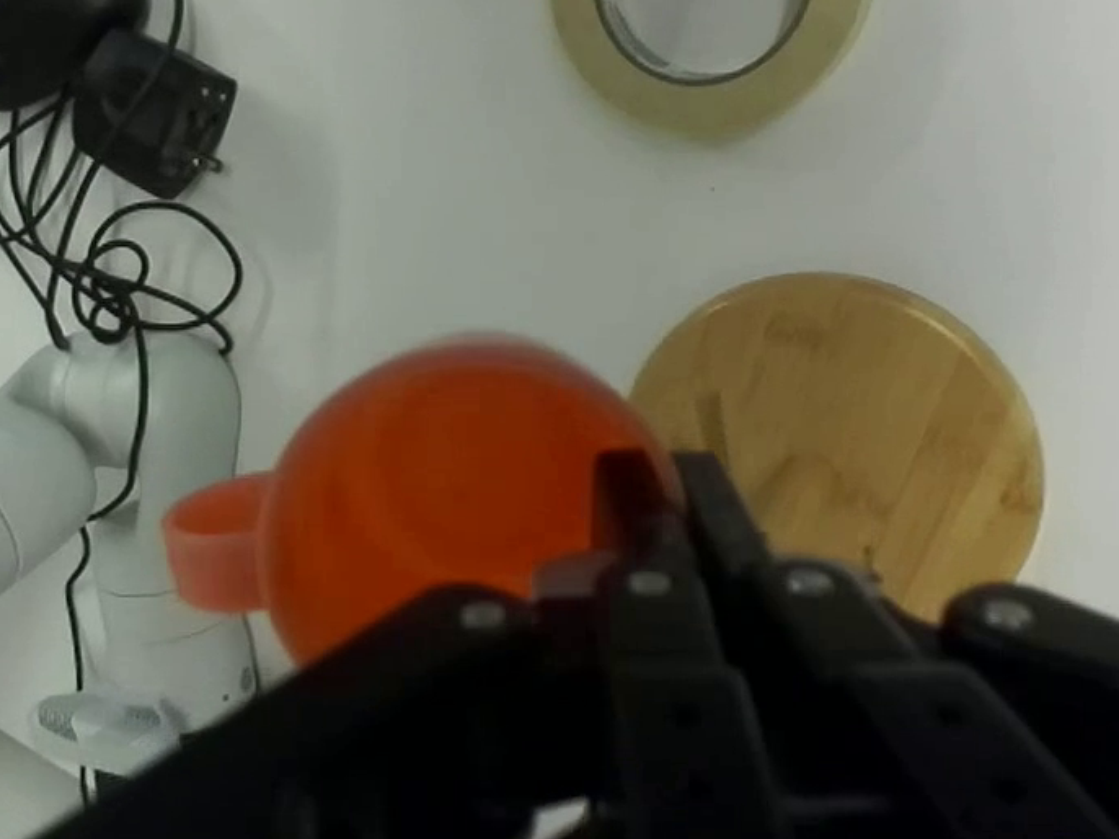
Prompt: Hey, how wide's the black plug? Roughly is fine. Spell it out.
Response: Seven centimetres.

Prompt: Based on this photo, what's the distance between the cup at pixel (428, 490) and the black plug at pixel (149, 106)? Roughly is fine. Spell it out.
Response: Thirty-nine centimetres.

Prompt: Range to the black plug? Roughly is fine. Spell it out.
Response: Fifty-two centimetres.

